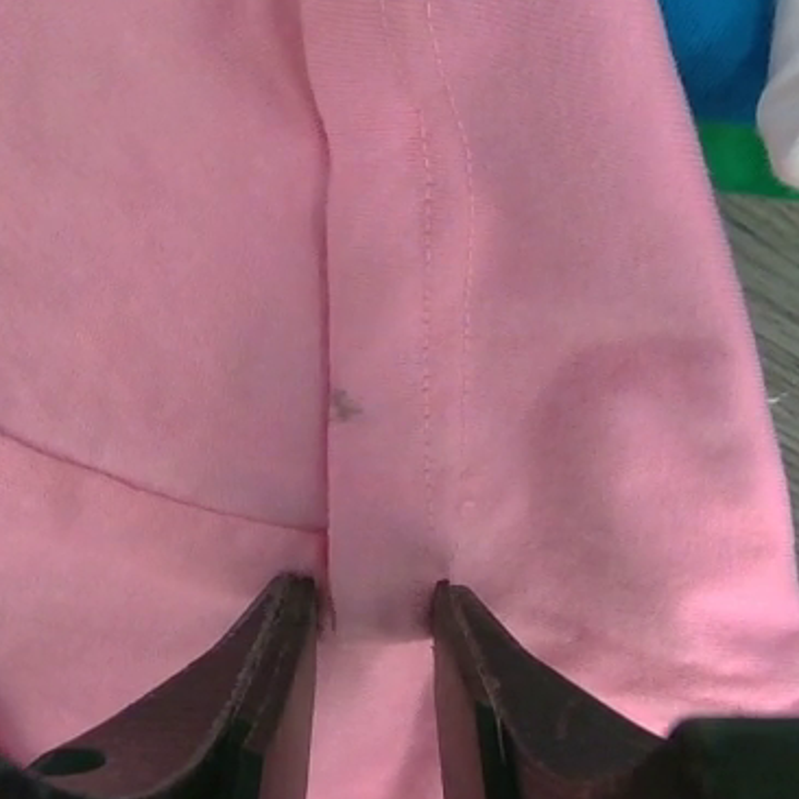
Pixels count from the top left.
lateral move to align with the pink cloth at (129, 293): left 3.6 cm
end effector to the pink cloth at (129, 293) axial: 2.5 cm
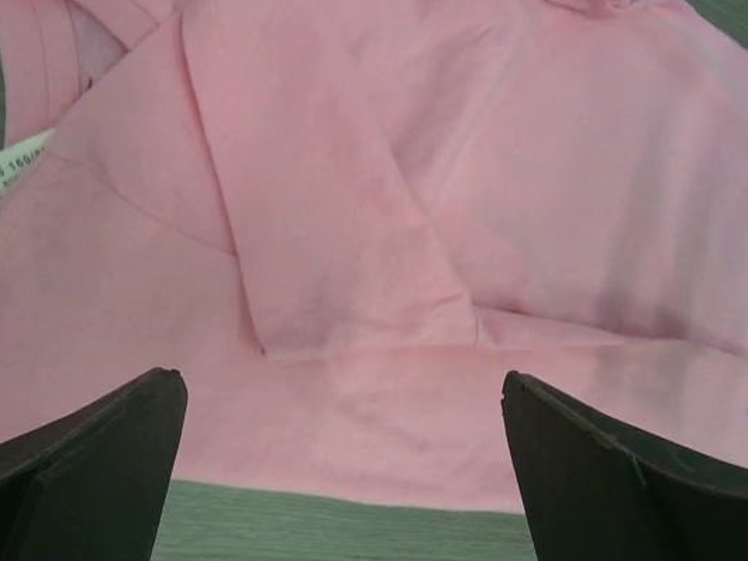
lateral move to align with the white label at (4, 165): left 12.3 cm
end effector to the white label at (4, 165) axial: 9.0 cm
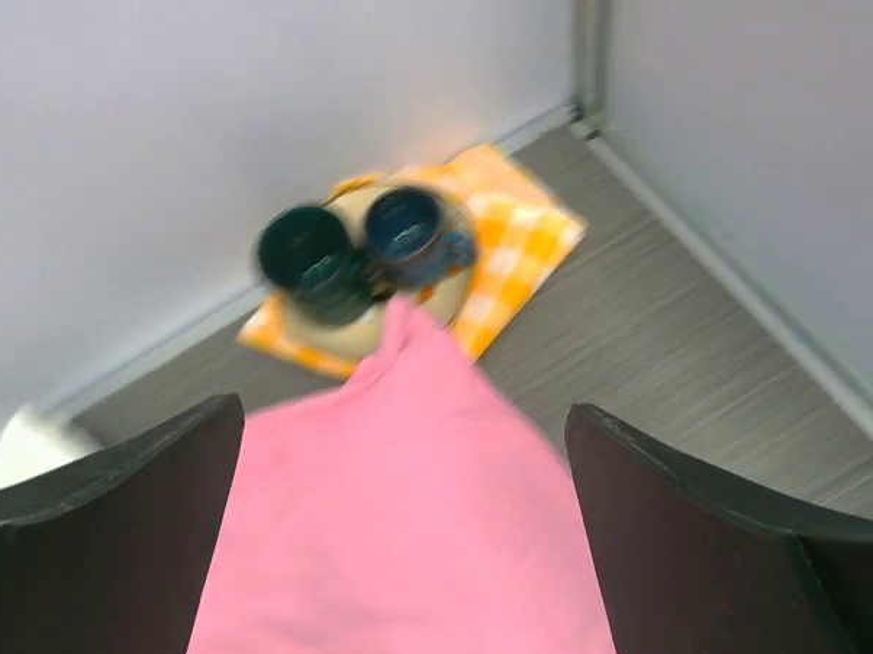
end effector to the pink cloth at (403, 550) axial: 8.7 cm
